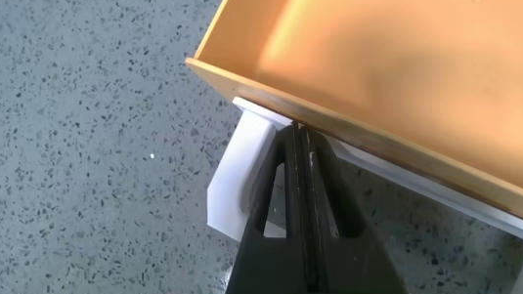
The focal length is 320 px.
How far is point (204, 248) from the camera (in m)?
0.170
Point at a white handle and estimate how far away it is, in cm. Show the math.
Pixel: (254, 132)
Endpoints: (219, 231), (257, 115)
Size in pixels = √((257 - 219)² + (231 - 115)²) = 122 px
Physical size ≈ 5.4 cm
Distance = focal length × physical size / size in pixels = 320 × 5.4 / 122 = 14.2 cm
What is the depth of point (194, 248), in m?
0.171
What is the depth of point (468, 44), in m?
0.160
